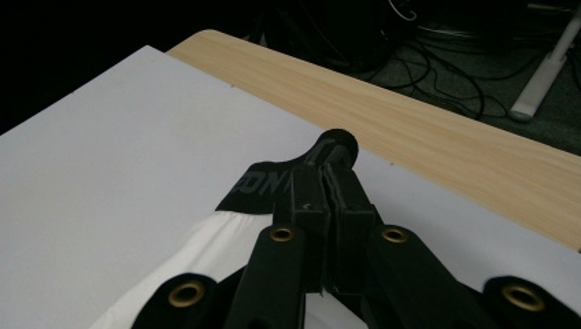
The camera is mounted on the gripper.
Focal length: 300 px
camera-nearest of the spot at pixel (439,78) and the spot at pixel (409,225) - The spot at pixel (409,225)
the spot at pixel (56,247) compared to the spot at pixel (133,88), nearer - The spot at pixel (56,247)
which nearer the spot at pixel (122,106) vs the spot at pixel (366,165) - The spot at pixel (366,165)
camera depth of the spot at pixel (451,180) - 0.240 meters
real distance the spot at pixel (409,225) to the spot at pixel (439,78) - 1.264 meters
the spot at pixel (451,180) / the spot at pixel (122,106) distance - 0.364 meters
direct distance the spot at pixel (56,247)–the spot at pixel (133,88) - 0.215 meters
